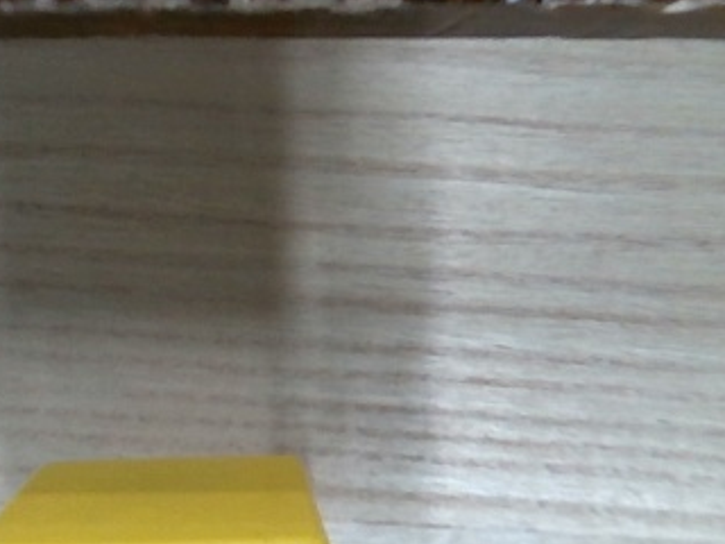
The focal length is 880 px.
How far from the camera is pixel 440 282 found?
198 millimetres

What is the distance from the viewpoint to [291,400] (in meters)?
0.193

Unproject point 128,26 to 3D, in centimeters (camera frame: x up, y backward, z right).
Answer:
(3.2, -11.2, -3.1)

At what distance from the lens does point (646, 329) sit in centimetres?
20.2

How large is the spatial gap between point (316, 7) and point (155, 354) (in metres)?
0.104

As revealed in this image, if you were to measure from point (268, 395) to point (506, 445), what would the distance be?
2.09 inches

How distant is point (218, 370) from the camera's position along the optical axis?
0.630 ft

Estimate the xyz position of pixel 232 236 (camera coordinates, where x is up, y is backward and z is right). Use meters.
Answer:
(0.008, -0.194, -0.029)

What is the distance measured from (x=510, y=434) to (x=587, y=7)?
0.108 meters

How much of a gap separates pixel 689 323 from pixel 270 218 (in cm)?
9.4

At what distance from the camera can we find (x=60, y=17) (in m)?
0.108

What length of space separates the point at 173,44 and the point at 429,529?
12.2cm

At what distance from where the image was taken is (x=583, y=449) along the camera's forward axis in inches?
7.82

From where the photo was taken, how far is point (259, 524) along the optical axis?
12.1 cm

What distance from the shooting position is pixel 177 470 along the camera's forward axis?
0.501 ft

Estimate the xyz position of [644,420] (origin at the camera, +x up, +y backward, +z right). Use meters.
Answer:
(-0.033, -0.200, 0.060)

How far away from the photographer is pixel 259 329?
19.3 centimetres

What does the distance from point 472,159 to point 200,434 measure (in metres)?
0.085
